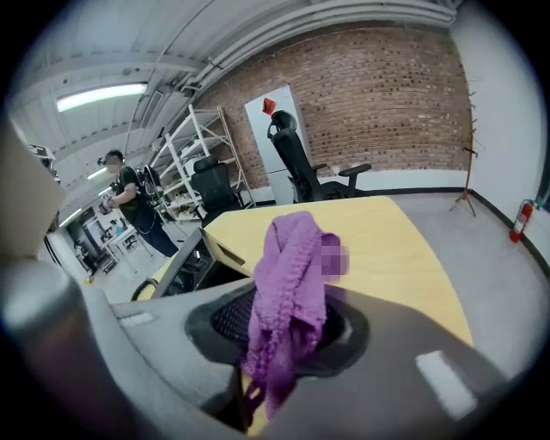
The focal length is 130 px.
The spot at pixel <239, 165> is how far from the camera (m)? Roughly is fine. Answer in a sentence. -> Judging by eye, the spot at pixel <239, 165> is 2.2 m from the camera.
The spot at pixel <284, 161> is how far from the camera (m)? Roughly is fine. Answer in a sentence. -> Judging by eye, the spot at pixel <284, 161> is 1.0 m from the camera.
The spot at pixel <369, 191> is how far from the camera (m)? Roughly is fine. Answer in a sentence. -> Judging by eye, the spot at pixel <369, 191> is 1.7 m from the camera.
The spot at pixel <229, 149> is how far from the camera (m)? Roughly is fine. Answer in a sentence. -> Judging by eye, the spot at pixel <229, 149> is 2.1 m from the camera.
